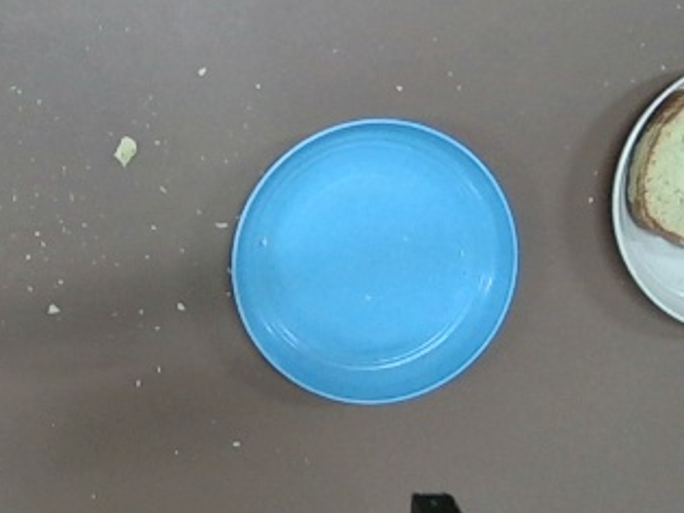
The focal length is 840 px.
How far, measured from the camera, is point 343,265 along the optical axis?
604 millimetres

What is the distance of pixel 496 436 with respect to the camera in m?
0.658

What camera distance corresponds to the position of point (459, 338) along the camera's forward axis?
626 millimetres

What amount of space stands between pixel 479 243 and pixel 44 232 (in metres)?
0.307

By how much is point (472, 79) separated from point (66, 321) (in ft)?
1.098

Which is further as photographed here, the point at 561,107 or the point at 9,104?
the point at 561,107

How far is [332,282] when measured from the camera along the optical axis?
1.985 ft

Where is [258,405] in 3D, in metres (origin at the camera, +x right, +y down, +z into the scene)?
(-0.062, 0.108, 0.617)

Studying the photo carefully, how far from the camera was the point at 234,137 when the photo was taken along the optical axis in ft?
1.893

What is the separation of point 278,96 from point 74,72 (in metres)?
0.141

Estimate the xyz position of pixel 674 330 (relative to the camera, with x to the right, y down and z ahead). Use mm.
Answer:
(244, 53, 671)

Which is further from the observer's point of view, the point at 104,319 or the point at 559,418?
the point at 559,418

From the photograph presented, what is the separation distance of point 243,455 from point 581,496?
0.853 feet

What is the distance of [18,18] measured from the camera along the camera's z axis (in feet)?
1.745

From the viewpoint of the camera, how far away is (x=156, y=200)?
1.884 ft

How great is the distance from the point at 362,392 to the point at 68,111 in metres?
0.287

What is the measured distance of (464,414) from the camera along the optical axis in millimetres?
650

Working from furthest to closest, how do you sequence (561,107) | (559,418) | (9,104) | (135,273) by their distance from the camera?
1. (559,418)
2. (561,107)
3. (135,273)
4. (9,104)

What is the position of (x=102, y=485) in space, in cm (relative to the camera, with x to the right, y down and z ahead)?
(-17.4, 16.7, 60.5)

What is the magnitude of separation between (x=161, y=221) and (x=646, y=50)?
0.367 metres

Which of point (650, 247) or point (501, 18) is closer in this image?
point (501, 18)

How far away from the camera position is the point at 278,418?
24.47 inches

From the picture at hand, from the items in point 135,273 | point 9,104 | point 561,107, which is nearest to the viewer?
point 9,104
